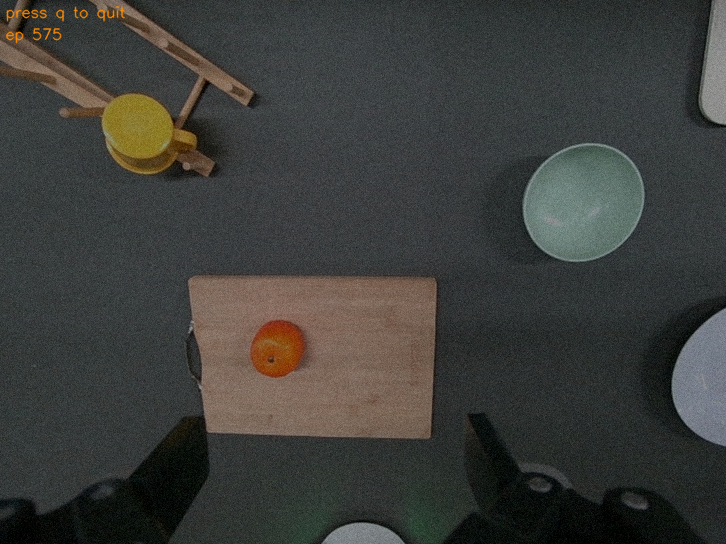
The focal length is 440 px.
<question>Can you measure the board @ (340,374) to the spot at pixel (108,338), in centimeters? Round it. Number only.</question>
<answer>34</answer>
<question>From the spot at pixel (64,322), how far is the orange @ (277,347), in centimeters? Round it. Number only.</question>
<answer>34</answer>
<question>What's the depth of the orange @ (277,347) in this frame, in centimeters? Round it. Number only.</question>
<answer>55</answer>
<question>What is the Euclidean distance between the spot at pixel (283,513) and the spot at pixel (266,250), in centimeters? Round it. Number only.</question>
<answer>43</answer>
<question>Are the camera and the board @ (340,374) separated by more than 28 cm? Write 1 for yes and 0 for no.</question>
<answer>1</answer>
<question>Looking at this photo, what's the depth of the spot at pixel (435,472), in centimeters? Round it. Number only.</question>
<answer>66</answer>
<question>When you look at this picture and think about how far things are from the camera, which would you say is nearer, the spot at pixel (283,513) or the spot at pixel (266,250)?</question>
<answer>spot at pixel (266,250)</answer>
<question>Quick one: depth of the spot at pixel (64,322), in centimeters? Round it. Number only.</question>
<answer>63</answer>
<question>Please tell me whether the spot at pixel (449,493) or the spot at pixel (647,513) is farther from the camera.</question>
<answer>spot at pixel (449,493)</answer>
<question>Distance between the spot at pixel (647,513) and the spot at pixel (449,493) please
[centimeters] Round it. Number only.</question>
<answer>65</answer>
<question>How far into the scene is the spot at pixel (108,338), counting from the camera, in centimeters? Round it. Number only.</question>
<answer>64</answer>
